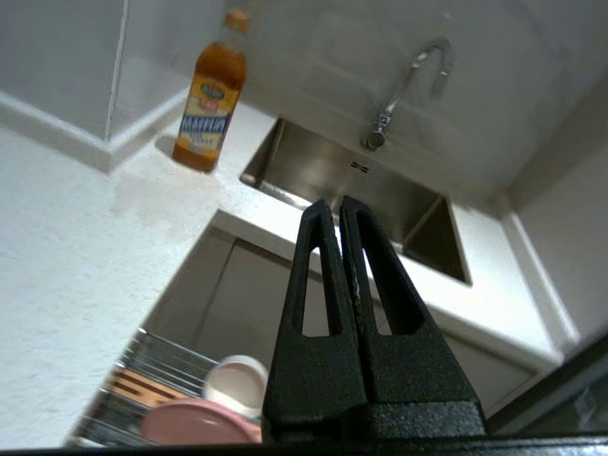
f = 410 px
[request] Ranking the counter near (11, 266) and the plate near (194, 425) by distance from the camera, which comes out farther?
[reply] plate
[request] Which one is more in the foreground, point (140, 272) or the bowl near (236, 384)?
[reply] point (140, 272)
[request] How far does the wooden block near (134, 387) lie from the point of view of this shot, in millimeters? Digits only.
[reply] 643
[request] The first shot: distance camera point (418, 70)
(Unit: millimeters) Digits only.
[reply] 1033
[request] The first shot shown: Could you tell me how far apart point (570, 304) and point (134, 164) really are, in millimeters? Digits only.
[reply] 794
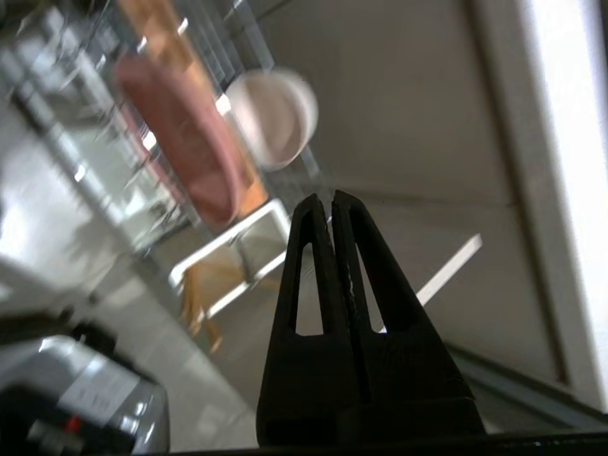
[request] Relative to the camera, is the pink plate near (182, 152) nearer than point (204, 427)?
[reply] yes
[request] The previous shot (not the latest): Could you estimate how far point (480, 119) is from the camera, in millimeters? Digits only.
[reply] 1082
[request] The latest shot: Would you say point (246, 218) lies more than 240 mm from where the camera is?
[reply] yes
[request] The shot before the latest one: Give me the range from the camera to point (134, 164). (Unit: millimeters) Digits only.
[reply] 585
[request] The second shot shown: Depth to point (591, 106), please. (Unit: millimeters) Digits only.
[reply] 403
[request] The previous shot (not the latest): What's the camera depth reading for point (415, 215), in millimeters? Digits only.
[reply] 1155
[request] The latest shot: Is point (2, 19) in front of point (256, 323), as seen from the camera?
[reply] no
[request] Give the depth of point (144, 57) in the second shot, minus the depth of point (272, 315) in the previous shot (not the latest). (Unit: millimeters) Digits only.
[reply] -402
